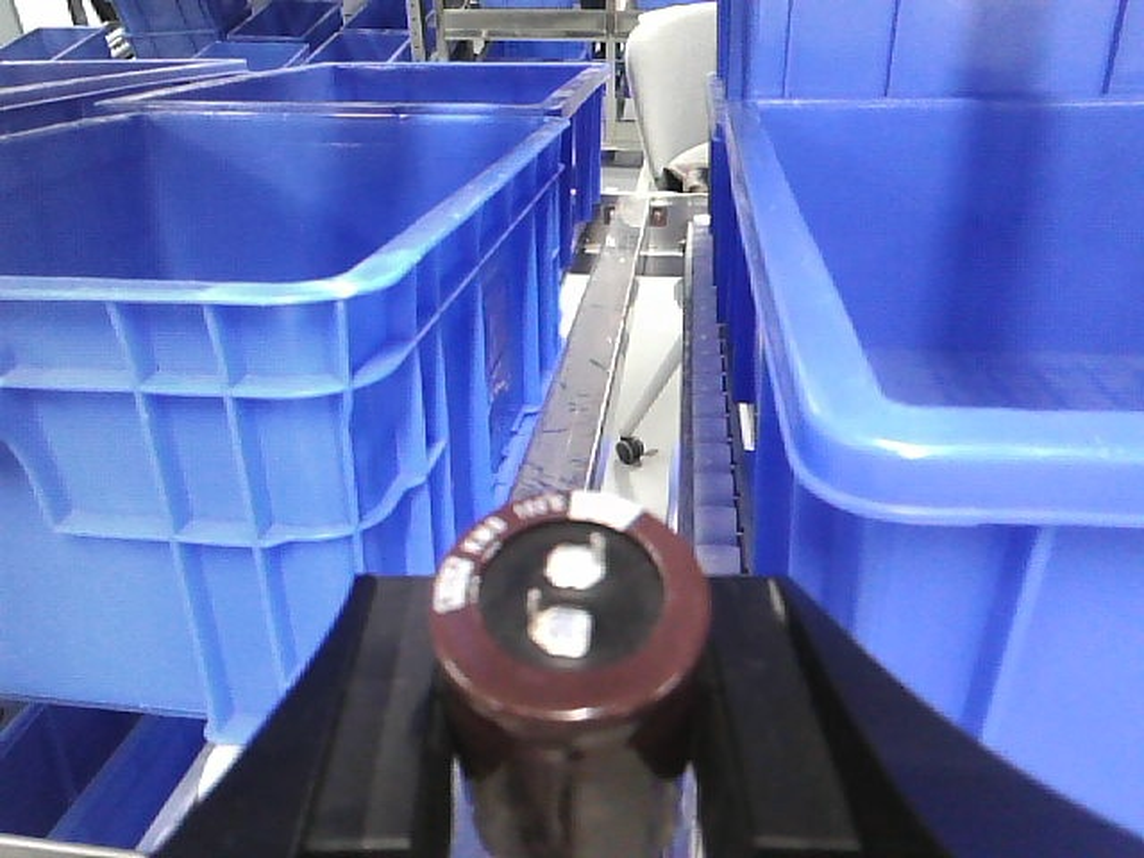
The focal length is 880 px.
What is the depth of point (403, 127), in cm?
59.0
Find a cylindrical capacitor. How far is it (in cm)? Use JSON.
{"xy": [569, 617], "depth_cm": 8.9}
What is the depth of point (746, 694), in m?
0.088
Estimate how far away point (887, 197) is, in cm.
56.5
